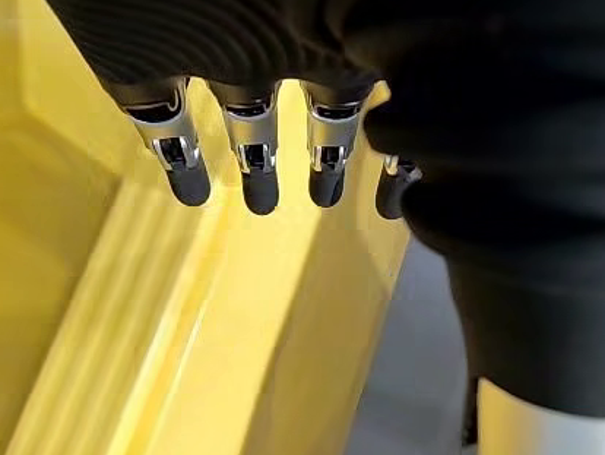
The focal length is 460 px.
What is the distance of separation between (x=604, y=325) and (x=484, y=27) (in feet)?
0.120

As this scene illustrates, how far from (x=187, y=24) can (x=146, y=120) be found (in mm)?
55

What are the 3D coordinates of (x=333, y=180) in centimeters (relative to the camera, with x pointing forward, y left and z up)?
(19.7, -1.3, 1.9)

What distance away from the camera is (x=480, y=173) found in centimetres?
5.9

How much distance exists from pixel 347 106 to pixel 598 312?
11.5 centimetres

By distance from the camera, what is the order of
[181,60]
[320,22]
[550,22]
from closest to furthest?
[550,22] → [320,22] → [181,60]

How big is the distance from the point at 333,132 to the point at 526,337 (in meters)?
0.119

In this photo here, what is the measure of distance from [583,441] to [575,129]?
41mm

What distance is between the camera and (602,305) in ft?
0.175

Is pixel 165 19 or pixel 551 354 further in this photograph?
pixel 165 19

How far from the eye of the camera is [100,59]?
0.103 meters

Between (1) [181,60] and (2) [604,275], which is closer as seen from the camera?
(2) [604,275]

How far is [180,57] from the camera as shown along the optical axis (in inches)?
3.83

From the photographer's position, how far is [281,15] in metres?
0.081

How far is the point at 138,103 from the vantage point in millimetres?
124

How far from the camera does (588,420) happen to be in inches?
2.33

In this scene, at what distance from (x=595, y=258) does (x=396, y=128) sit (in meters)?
0.030

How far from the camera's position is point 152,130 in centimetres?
14.2

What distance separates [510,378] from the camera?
6.3cm

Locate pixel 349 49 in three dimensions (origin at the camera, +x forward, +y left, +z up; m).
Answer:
(0.070, -0.007, 0.025)

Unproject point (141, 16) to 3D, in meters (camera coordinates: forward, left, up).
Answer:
(0.088, 0.029, 0.037)

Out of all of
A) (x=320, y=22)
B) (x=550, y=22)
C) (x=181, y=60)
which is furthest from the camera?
(x=181, y=60)
